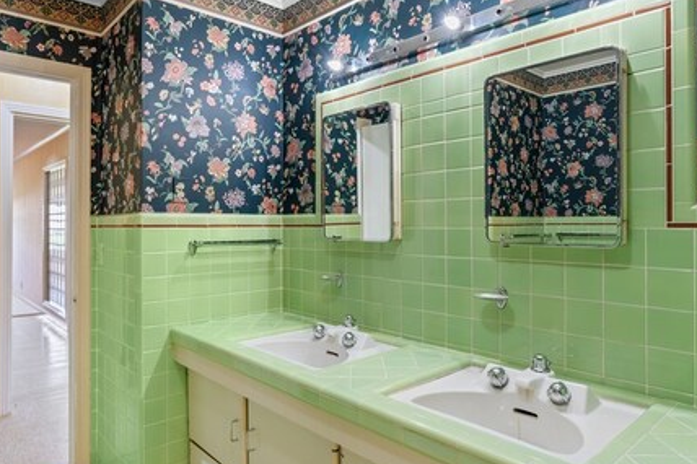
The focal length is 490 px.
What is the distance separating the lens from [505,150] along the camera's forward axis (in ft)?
5.61

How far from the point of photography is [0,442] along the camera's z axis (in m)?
2.87

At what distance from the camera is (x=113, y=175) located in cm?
243

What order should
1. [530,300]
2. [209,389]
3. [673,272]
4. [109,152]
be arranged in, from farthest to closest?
[109,152], [209,389], [530,300], [673,272]

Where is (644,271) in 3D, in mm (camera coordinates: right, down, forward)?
(825, 113, 1409)

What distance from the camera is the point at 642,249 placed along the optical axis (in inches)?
55.7

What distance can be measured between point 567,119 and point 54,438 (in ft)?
10.8

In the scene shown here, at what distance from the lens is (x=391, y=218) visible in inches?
80.2

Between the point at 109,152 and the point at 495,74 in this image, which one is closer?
the point at 495,74

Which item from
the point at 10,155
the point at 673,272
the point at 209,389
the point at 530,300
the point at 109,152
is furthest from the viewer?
the point at 10,155

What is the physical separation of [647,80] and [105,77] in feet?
7.98

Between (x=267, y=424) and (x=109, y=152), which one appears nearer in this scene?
(x=267, y=424)

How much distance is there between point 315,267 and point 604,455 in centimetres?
162

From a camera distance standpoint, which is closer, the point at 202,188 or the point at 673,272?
the point at 673,272

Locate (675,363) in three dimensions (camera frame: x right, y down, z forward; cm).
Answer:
(88, 36, 135)

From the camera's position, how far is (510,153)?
1.70 metres

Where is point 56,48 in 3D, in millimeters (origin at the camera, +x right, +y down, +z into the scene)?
(-1504, -939, 2479)

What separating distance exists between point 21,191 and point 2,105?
5442 millimetres

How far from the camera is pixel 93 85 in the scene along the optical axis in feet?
8.51

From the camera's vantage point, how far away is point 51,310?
6.95 meters

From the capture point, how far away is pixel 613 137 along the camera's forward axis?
147 cm

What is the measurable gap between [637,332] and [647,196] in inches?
15.2

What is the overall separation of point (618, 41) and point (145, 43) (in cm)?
185
